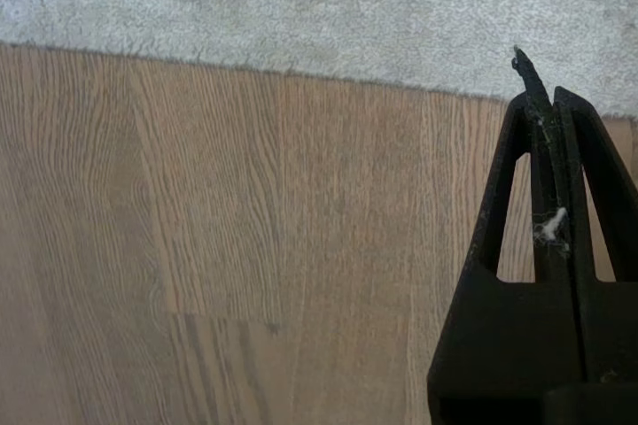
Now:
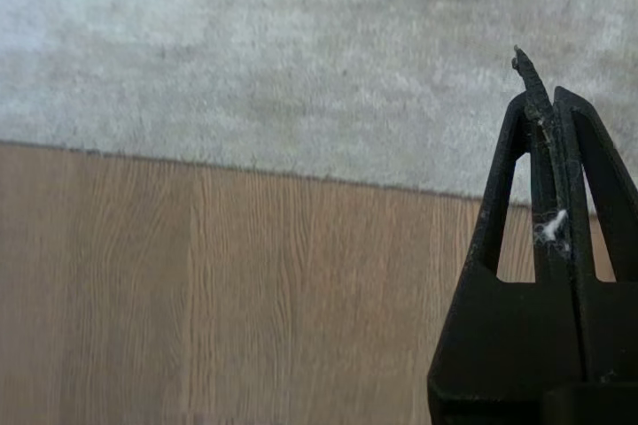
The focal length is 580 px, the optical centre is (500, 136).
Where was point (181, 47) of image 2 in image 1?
out of view
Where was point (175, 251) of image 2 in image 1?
[126, 154]
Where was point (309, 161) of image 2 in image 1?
[265, 53]
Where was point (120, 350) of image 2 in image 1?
[91, 253]
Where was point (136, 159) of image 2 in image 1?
[52, 51]
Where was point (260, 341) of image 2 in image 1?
[240, 246]
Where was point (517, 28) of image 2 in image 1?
out of view
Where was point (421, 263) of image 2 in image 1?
[411, 167]
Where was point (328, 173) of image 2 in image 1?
[290, 68]
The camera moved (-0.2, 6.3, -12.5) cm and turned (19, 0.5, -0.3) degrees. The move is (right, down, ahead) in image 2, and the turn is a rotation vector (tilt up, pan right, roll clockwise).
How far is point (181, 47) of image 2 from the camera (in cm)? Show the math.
Same point in image 1: out of view, so can't triangulate
Depth ≈ 58.9 cm
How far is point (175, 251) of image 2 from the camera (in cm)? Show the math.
Same point in image 1: (126, 154)
Lens distortion: small
Without the rotation = (126, 154) rotated by (-19, -0.5, 0.3) degrees = (92, 355)
Disparity in y = 355 - 251 = 104 px
Pixels from centre = 355 - 136 = 219 px
Depth = (focal length × move down - pixels from centre × move ahead) / disparity = (580 × 6.3 - 219 × (-12.5)) / 104 = (3654 - (-2737.5)) / 104 = 6391.5 / 104 = 61.5 cm
